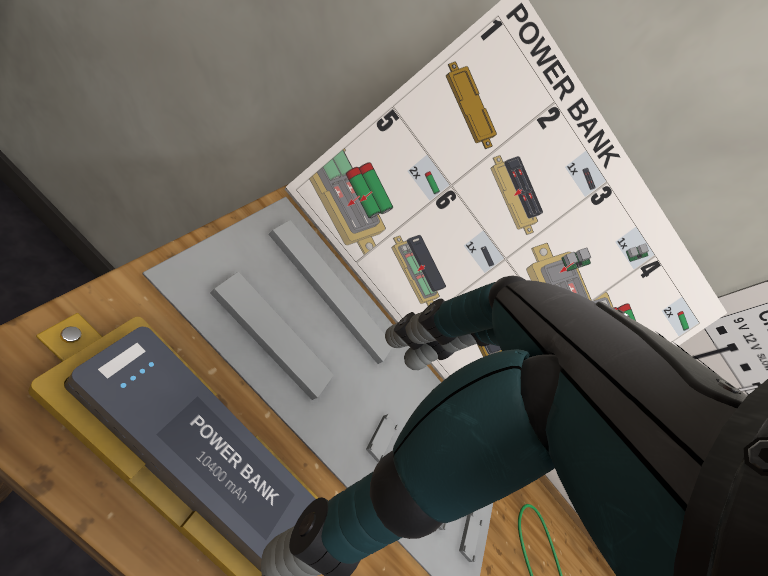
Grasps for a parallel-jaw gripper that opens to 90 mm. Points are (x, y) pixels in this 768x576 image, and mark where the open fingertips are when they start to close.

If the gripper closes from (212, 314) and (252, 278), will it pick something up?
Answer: No

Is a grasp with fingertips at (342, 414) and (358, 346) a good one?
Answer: No

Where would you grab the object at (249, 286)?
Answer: [[253, 357], [290, 320]]

